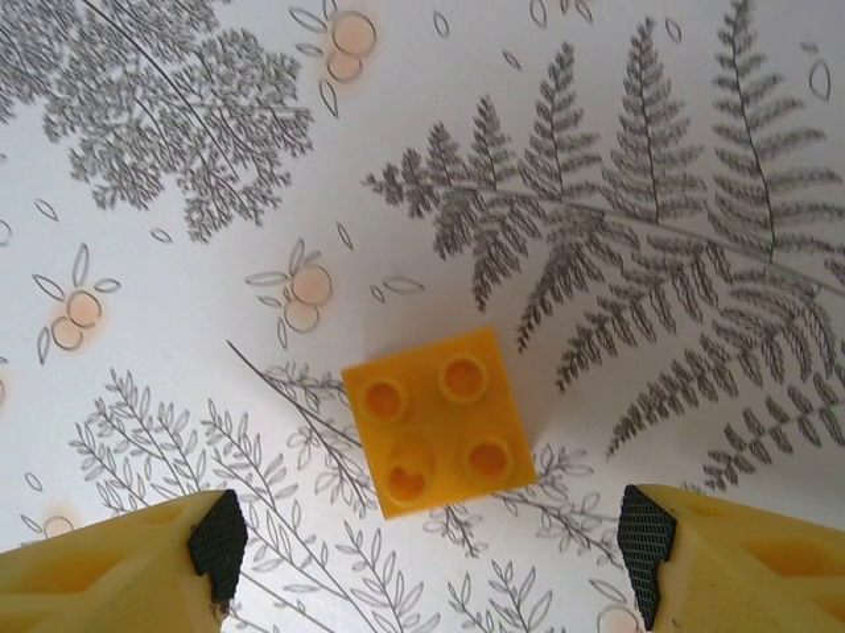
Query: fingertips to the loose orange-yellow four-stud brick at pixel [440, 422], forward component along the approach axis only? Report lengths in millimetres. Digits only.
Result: 13
